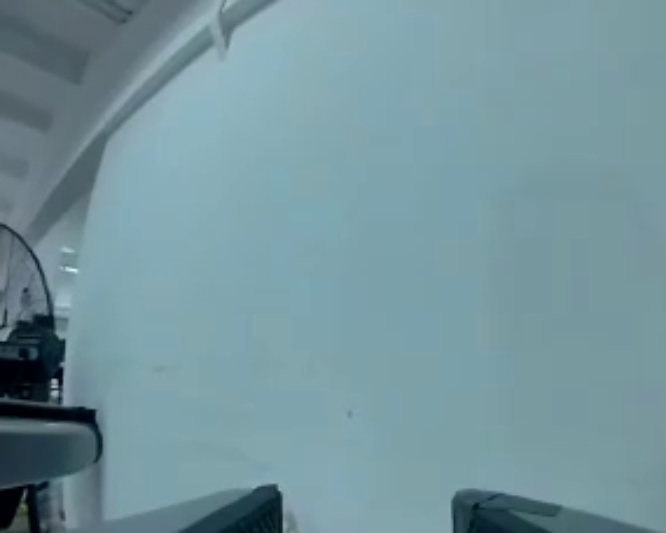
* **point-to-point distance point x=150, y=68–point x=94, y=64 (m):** 1.871
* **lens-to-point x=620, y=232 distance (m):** 0.320
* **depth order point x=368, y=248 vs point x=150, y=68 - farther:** point x=150, y=68
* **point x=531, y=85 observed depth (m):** 0.428
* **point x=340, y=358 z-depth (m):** 0.500
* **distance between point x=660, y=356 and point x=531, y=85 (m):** 0.384
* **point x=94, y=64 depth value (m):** 2.445
